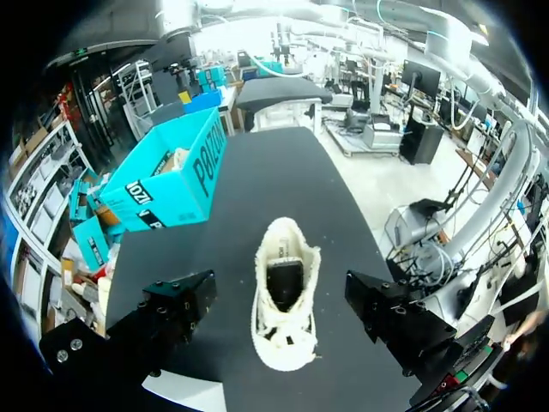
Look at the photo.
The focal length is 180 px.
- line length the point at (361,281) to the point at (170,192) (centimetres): 36.8
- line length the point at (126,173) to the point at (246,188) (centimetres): 40.6
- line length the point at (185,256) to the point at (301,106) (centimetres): 134.8
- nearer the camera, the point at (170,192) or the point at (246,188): point at (170,192)
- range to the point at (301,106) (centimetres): 125.2
